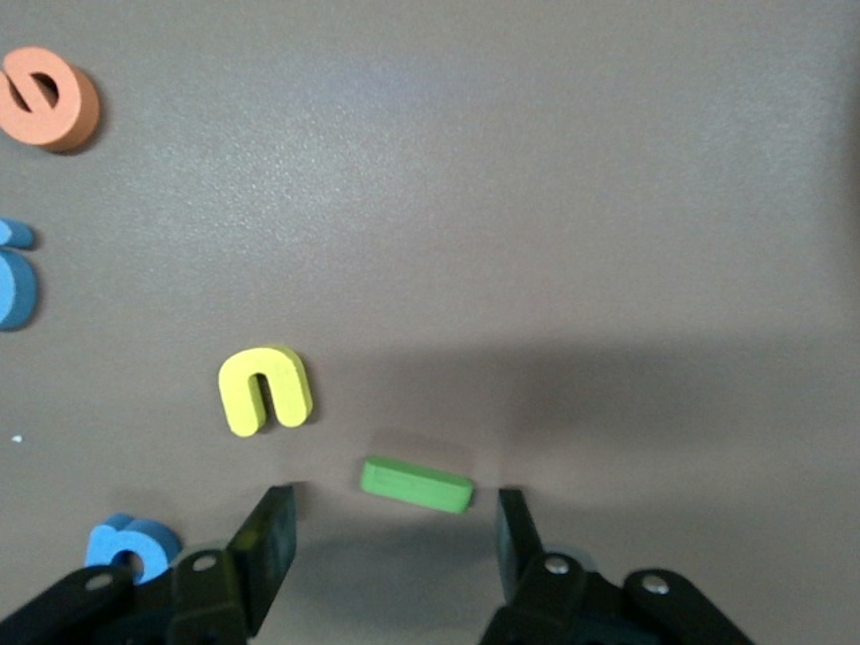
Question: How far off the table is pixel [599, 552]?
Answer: 0.0 cm

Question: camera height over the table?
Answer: 15.2 cm

